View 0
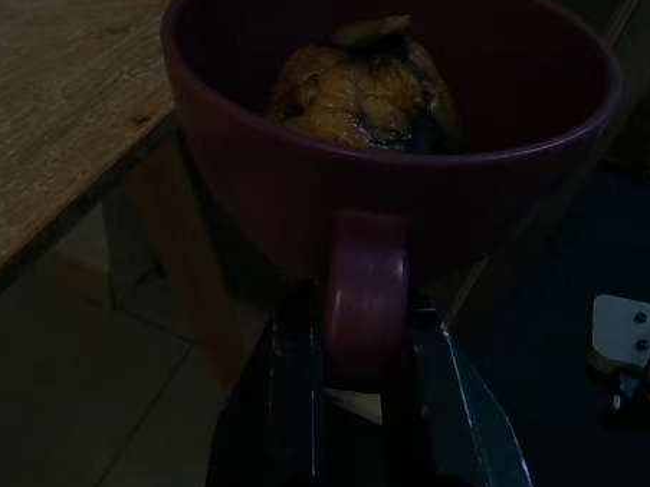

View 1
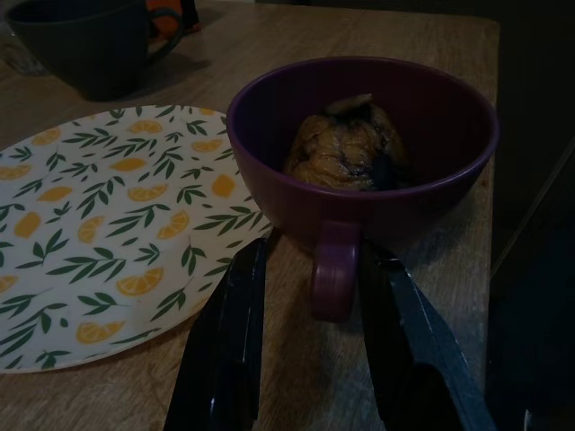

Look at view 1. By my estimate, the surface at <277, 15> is 45.6 centimeters from the camera.
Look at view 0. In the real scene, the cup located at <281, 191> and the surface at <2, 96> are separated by 14.8 centimeters, point to point.
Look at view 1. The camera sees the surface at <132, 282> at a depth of 16.4 centimeters.
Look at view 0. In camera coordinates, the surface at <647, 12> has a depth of 52.5 centimeters.
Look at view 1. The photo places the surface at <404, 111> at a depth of 17.4 centimeters.
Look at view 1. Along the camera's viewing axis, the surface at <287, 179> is 11.0 centimeters out.
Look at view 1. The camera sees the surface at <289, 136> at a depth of 18.2 centimeters.
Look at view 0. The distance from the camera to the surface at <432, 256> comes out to 10.8 centimeters.
